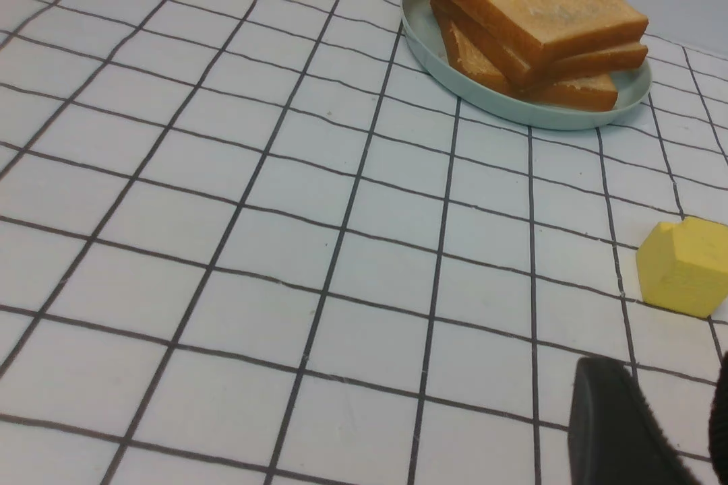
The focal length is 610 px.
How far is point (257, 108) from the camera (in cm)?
33.1
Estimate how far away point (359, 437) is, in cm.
21.8
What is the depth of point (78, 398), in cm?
20.2
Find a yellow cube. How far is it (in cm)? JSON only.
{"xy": [687, 266], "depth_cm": 28.4}
